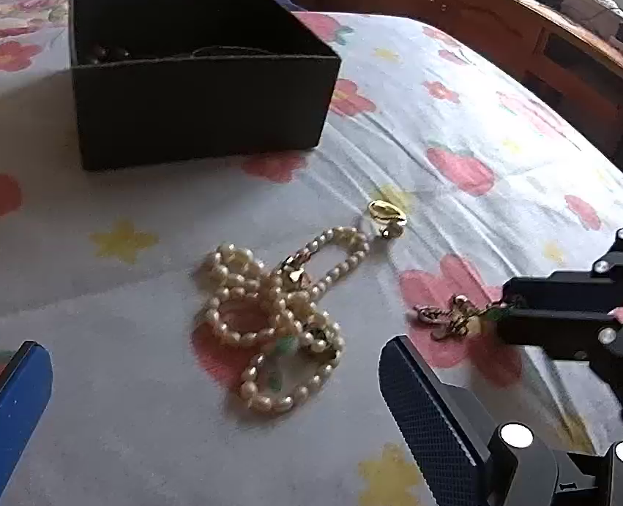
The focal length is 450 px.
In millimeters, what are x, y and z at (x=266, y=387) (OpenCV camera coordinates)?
(-14, 45, 147)

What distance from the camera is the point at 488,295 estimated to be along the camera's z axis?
203 millimetres

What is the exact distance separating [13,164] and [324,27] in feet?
1.036

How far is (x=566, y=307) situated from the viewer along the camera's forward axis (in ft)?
0.584

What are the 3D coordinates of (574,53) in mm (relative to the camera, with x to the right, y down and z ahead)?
(809, -550, 1069)

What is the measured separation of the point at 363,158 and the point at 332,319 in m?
0.114

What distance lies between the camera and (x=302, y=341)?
0.504 feet

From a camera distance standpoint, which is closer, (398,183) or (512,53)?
(398,183)

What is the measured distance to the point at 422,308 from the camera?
0.616ft

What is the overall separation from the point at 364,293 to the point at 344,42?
278 millimetres

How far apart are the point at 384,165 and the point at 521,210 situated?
0.305ft

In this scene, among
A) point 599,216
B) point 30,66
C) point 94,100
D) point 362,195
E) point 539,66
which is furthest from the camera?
point 539,66

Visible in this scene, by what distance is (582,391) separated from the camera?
0.581ft

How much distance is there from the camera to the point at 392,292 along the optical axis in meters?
0.190

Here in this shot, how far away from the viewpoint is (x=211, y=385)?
14.3cm

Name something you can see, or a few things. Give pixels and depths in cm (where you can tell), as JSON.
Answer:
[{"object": "wooden sideboard", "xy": [510, 16], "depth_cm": 117.9}, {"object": "flowered bedsheet", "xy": [70, 251], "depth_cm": 16.2}, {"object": "gold ring", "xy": [387, 217]}, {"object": "open black box", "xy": [202, 74], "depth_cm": 18.0}]

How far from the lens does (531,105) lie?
0.392 meters

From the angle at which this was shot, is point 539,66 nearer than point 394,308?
No
